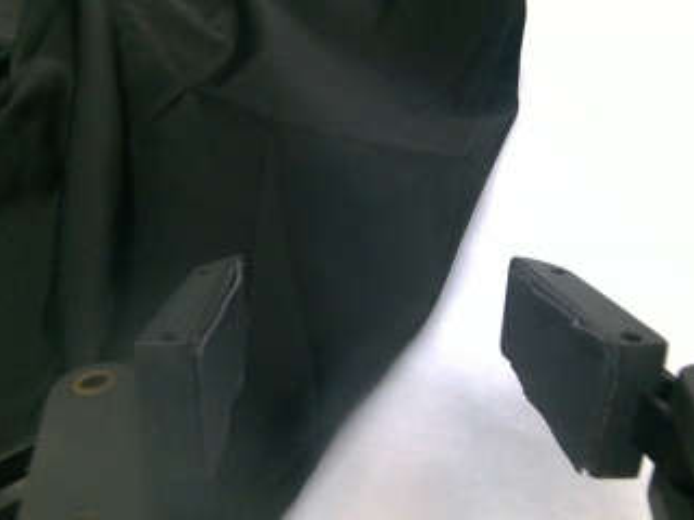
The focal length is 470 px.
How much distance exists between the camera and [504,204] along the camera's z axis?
16.8 cm

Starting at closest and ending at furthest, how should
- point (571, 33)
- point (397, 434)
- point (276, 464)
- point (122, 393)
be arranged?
point (122, 393)
point (276, 464)
point (397, 434)
point (571, 33)

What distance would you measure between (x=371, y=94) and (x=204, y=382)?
5.56 inches

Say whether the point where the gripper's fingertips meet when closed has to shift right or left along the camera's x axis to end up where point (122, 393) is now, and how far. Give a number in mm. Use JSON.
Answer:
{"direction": "left", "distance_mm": 35}

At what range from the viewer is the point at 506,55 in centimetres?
18.8

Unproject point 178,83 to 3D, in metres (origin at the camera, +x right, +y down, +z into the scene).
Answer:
(-0.063, -0.066, 0.174)

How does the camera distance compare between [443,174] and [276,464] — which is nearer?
[276,464]

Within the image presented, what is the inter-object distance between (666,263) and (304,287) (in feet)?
0.393

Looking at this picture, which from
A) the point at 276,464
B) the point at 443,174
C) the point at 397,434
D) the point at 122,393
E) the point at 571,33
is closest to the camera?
the point at 122,393

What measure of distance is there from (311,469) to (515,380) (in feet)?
0.225

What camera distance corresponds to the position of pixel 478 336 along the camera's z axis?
0.140 m

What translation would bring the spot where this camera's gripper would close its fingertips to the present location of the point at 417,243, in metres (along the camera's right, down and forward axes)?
(0.016, -0.013, 0.029)

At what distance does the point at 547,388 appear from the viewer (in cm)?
8.6

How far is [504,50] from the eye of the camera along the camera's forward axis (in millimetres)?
188

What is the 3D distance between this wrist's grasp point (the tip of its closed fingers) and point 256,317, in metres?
0.033

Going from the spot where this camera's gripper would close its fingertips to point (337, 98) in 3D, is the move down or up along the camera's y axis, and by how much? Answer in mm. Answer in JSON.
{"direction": "up", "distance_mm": 68}

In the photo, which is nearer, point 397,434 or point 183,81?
point 397,434

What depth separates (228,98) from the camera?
0.171 m

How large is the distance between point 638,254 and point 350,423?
0.117 meters

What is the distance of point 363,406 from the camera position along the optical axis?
107 millimetres

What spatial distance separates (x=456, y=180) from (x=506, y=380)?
66mm

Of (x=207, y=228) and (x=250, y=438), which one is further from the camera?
(x=207, y=228)

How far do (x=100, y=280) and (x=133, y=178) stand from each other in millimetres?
45

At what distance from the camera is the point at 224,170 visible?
0.517 feet

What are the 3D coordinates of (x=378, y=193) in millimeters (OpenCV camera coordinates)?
(10, -21, 150)

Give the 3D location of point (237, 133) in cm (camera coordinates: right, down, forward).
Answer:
(-3.9, -4.4, 16.4)

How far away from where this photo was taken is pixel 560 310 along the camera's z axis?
0.268ft
